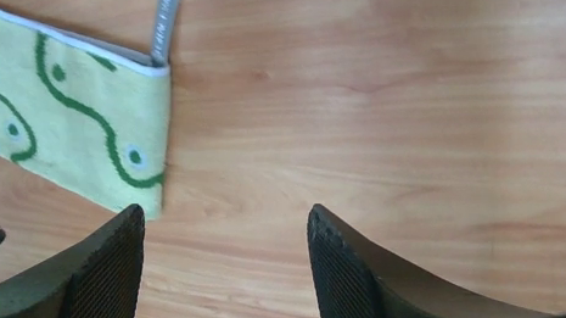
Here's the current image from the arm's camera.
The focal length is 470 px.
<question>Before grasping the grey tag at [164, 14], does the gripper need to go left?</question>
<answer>yes</answer>
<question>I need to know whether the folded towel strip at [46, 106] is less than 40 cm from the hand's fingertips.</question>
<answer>yes</answer>
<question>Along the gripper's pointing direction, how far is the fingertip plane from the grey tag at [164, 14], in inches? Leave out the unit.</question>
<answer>6.4</answer>
